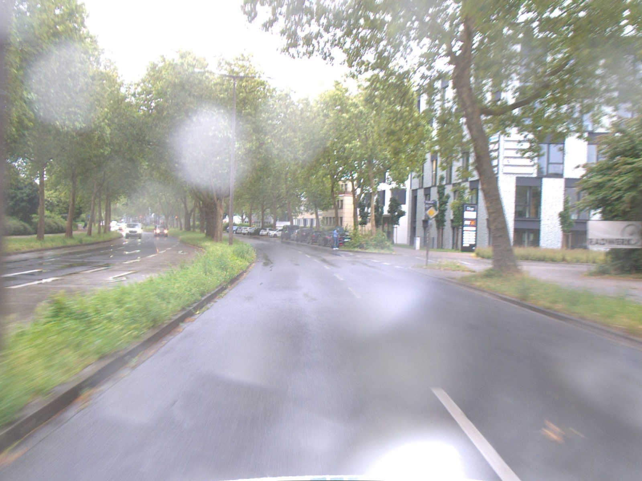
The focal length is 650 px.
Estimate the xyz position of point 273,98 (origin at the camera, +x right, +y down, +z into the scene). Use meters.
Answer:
(-3.81, -10.88, 52.07)

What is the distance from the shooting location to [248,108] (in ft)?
191

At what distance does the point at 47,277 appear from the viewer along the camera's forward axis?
1952 cm

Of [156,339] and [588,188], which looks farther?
[588,188]

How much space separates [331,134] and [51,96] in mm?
27459

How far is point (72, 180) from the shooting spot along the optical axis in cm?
6244

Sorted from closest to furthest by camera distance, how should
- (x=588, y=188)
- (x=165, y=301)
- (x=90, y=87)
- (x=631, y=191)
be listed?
(x=165, y=301), (x=631, y=191), (x=588, y=188), (x=90, y=87)

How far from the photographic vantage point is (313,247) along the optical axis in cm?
6864

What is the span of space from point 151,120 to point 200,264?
38.6 meters

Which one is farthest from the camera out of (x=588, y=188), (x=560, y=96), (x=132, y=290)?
(x=588, y=188)

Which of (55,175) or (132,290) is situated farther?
(55,175)

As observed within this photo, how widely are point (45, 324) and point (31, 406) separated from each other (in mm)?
3346

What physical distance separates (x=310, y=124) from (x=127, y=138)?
47.4ft

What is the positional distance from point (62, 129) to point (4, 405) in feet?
132

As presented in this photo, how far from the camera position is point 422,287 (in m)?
17.7

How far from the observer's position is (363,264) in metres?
29.0

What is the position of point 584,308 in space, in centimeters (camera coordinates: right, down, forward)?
(512, 126, 1256)

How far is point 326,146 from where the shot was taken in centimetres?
6137

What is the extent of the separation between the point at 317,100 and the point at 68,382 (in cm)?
5770

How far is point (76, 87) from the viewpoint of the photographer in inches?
1606

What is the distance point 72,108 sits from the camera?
40.2 m

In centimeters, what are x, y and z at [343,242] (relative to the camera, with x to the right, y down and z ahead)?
(190, 14, 5565)

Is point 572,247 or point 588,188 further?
point 572,247
